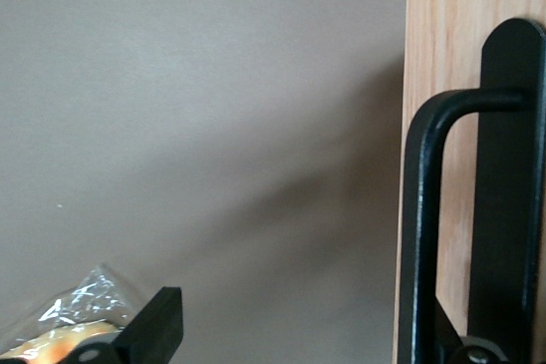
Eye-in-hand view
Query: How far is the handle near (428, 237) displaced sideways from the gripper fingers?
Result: right by 0.042 meters
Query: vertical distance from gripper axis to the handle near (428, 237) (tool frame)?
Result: up by 0.037 meters
